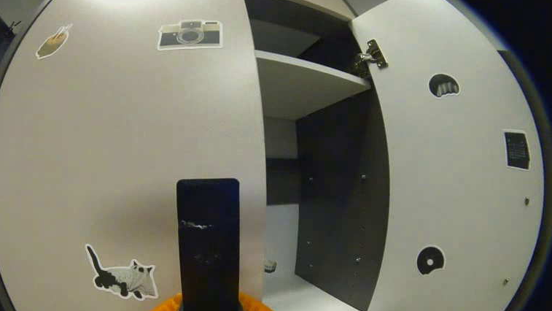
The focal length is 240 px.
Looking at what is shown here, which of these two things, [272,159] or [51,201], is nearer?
[51,201]

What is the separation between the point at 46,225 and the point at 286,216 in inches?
18.83

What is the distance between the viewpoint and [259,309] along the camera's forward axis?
0.100 meters

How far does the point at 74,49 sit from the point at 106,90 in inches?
2.55

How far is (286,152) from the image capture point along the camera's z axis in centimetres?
53.1

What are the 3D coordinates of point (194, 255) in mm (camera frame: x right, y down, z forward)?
(-37, 54, 97)

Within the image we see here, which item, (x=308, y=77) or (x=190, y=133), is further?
(x=308, y=77)

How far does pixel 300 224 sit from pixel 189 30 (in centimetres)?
49.0

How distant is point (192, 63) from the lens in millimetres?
162

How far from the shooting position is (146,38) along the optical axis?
150 millimetres

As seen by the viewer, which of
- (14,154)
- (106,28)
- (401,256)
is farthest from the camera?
(401,256)

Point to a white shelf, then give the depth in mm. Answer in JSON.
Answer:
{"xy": [298, 76], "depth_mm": 322}

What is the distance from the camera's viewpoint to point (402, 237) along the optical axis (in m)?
0.277

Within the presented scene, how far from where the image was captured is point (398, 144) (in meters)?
0.299

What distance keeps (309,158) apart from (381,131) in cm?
20.5

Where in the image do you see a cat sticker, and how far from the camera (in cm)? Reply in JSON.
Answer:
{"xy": [125, 279], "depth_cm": 11.0}

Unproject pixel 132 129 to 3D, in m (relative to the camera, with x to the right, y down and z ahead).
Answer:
(-0.093, -0.023, 0.133)

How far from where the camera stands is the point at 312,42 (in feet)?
1.461

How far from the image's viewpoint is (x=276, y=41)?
442mm
